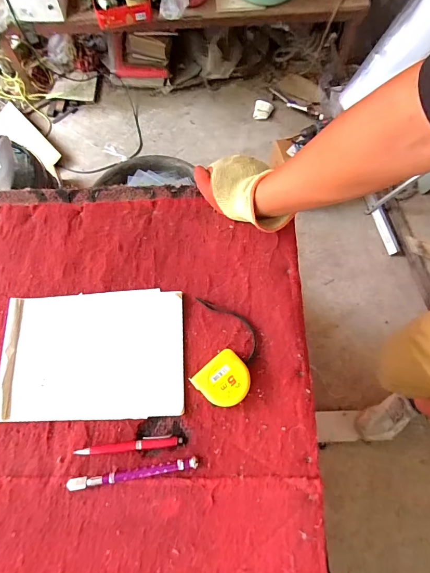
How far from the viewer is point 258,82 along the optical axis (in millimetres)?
1801

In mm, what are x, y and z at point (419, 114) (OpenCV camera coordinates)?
(171, -144, 284)

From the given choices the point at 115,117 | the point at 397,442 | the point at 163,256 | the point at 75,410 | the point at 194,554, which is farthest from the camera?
the point at 115,117

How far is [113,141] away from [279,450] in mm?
1702

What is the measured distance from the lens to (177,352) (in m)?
0.491

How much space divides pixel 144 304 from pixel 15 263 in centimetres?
22.8

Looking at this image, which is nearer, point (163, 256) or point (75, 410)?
point (75, 410)

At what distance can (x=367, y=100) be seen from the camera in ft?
1.061

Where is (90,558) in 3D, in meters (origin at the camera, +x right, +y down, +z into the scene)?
(-0.154, 0.335, 0.414)

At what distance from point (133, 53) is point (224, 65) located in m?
0.484

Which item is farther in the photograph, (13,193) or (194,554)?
(13,193)

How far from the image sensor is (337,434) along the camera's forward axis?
46.61 inches

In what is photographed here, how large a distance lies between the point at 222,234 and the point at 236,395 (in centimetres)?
25.4

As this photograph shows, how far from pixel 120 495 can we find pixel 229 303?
294 mm

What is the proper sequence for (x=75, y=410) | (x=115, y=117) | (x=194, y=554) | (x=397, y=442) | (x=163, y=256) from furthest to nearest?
1. (x=115, y=117)
2. (x=397, y=442)
3. (x=163, y=256)
4. (x=75, y=410)
5. (x=194, y=554)

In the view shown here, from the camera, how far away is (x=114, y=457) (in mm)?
445

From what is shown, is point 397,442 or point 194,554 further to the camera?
point 397,442

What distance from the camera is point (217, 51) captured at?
1.845m

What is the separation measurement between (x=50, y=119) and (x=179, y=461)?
1.955 metres

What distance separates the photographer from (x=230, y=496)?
432 millimetres

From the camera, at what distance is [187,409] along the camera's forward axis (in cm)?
46.8

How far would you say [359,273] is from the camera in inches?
56.54

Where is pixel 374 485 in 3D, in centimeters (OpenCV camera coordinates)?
(54.6, 68.3, 117.3)
